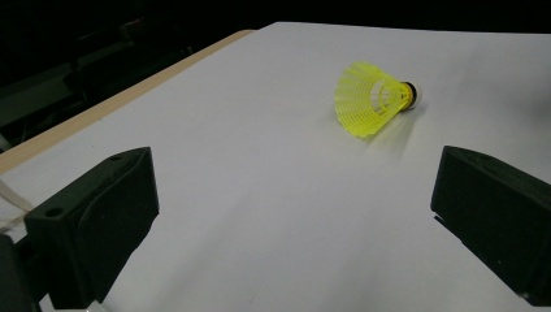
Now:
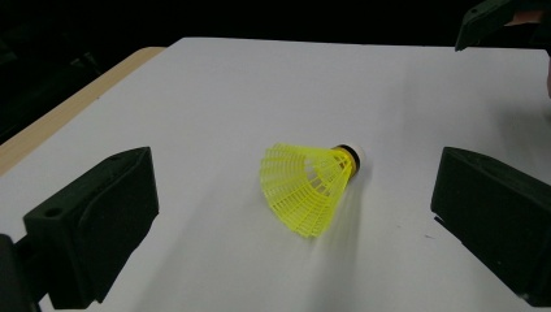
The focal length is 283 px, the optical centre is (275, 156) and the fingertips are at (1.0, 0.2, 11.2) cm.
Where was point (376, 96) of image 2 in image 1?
[441, 64]
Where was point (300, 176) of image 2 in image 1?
[366, 101]
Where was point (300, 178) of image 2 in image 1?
[366, 103]
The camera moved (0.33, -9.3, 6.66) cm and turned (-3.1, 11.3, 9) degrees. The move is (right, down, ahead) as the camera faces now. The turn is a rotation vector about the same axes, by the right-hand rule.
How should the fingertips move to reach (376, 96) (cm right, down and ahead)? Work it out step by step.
Match in image 1: (441, 64)
Lens distortion: small
Corrected for the turn = (441, 64) rotated by (3.1, -11.3, -9) degrees = (360, 36)
Disparity in y = 36 − 96 = -60 px
Pixels from centre = 36 − 156 = -120 px
Depth = (focal length × move down − pixels from centre × move ahead) / disparity = (283 × (-9.3) − (-120) × 6.66) / (-60) = (-2631.9 − (-799.2)) / (-60) = -1832.7 / (-60) = 30.5 cm
Right of the camera = (x − centre x) × depth / focal length = (376 − 275) × 30.5 / 283 = 10.9 cm
Down from the camera = (y − centre y) × depth / focal length = (96 − 156) × 30.5 / 283 = -6.5 cm
Offset = (right, down, depth) − fingertips = (10.9, -6.5, 30.5) − (1.0, 0.2, 11.2) = (9.9, -6.7, 19.3) cm
Is that point where the fingertips would close? no
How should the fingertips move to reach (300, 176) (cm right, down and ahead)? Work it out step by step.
Match in image 1: (366, 101)
Lens distortion: small
Corrected for the turn = (366, 101) rotated by (3.1, -11.3, -9) degrees = (298, 78)
Disparity in y = 78 − 176 = -98 px
Pixels from centre = 78 − 156 = -78 px
Depth = (focal length × move down − pixels from centre × move ahead) / disparity = (283 × (-9.3) − (-78) × 6.66) / (-98) = (-2631.9 − (-519.48)) / (-98) = -2112.42 / (-98) = 21.6 cm
Right of the camera = (x − centre x) × depth / focal length = (300 − 275) × 21.6 / 283 = 1.9 cm
Down from the camera = (y − centre y) × depth / focal length = (176 − 156) × 21.6 / 283 = 1.5 cm
Offset = (right, down, depth) − fingertips = (1.9, 1.5, 21.6) − (1.0, 0.2, 11.2) = (0.9, 1.3, 10.4) cm
Is that point where the fingertips would close? no
